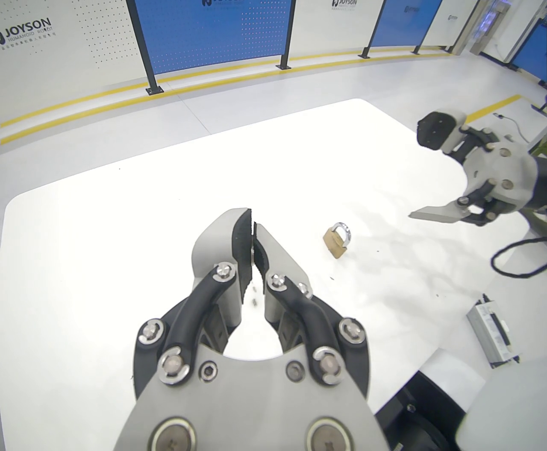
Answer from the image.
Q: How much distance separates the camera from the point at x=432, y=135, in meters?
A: 0.251 meters
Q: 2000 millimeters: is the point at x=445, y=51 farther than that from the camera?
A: Yes
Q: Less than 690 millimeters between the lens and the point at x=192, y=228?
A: Yes
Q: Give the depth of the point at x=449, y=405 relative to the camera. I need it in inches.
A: 17.2 inches
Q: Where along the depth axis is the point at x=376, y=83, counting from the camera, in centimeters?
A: 224.9 centimeters
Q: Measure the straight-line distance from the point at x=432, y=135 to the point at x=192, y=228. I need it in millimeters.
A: 380 millimeters
